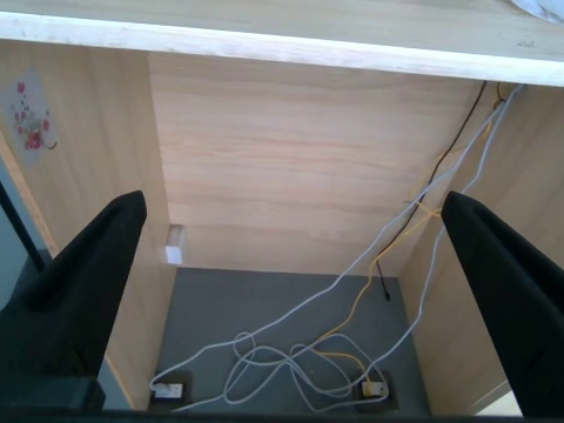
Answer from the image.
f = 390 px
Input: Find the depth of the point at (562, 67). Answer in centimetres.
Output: 26.0 cm.
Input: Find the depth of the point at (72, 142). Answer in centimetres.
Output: 43.8 cm.
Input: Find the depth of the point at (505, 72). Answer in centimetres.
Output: 25.9 cm.
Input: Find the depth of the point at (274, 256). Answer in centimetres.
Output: 123.9 cm.
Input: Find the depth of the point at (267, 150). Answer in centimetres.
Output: 94.7 cm.
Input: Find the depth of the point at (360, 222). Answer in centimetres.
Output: 113.2 cm.
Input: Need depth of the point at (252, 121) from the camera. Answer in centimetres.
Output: That's 88.8 cm.
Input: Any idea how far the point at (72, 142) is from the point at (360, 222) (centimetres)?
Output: 83.8 cm
